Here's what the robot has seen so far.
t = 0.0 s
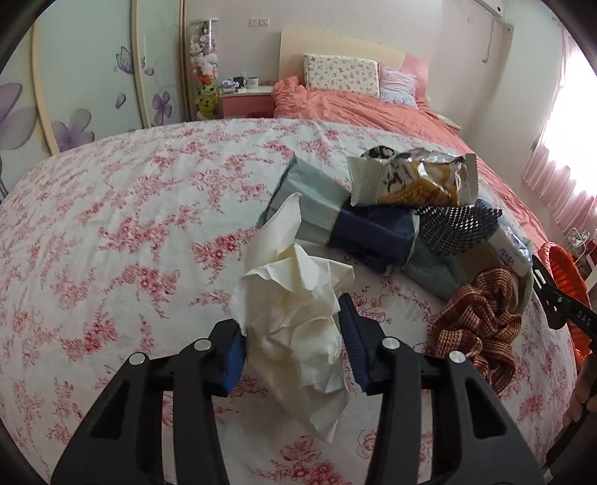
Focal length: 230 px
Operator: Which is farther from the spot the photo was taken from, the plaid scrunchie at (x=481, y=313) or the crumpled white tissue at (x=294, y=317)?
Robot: The plaid scrunchie
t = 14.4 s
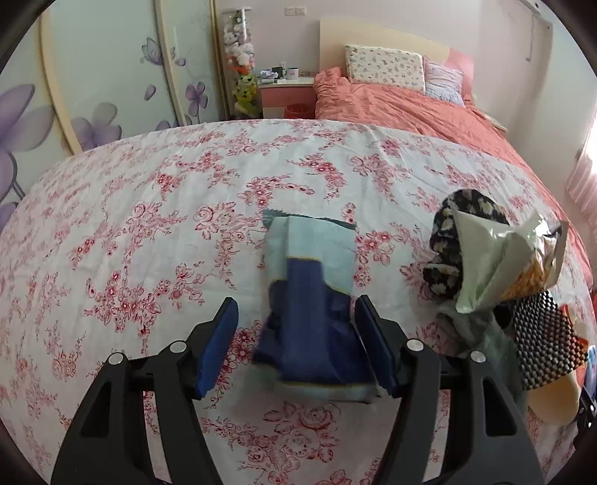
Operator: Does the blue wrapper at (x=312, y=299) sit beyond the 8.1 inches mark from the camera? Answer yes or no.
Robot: No
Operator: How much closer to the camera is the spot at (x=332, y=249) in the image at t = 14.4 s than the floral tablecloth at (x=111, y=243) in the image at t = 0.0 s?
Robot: 1.3 inches
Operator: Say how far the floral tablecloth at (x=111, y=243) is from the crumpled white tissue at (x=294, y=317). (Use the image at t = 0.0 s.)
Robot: 7.5 inches
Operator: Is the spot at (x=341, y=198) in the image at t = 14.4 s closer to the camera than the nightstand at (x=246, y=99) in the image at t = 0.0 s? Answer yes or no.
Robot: Yes
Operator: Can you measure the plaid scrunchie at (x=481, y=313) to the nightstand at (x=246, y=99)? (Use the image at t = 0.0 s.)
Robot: 78.1 inches
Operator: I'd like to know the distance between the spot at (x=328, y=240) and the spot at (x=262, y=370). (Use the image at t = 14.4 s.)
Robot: 3.2 inches
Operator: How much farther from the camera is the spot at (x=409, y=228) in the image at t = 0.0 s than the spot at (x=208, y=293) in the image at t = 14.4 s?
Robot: 1.0 inches
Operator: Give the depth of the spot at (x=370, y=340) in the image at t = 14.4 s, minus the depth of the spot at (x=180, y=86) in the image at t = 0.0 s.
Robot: -58.4 inches
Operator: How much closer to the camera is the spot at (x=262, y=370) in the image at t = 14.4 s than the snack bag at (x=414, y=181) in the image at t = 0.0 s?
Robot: 2.3 inches
